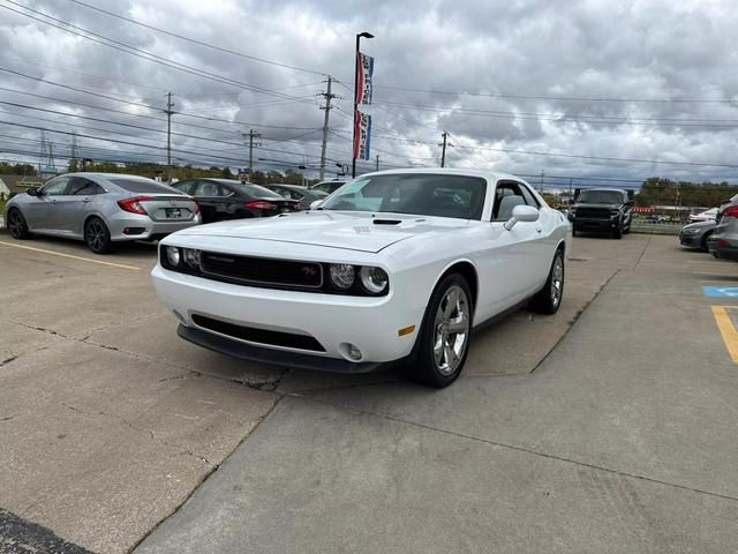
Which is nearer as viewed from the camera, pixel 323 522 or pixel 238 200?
pixel 323 522

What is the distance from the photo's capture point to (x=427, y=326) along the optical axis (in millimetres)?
3086

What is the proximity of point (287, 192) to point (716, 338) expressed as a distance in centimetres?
1138

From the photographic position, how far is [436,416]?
3045mm

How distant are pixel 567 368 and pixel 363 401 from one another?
162cm

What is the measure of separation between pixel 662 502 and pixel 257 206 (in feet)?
31.0

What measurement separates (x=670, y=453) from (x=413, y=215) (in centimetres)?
226

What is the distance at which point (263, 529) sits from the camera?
206 cm

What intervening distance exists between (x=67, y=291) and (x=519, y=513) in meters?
5.51

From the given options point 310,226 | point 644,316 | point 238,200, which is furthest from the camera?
point 238,200

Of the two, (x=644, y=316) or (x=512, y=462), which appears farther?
(x=644, y=316)

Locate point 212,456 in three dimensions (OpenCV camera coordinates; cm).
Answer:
(-75, 86, 257)

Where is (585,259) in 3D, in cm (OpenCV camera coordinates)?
(479, -40, 1183)

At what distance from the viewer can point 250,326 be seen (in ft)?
9.72

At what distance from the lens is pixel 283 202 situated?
1104 cm

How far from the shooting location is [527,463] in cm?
255

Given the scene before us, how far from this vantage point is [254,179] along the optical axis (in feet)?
239

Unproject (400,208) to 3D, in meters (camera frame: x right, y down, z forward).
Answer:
(0.25, -0.55, 4.25)

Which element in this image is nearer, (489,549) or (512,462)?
(489,549)

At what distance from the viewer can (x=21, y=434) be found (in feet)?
8.91

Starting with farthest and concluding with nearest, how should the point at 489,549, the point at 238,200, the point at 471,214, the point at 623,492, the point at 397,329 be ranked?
1. the point at 238,200
2. the point at 471,214
3. the point at 397,329
4. the point at 623,492
5. the point at 489,549

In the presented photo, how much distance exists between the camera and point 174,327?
4.68 meters

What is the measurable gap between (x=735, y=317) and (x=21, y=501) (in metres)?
6.21
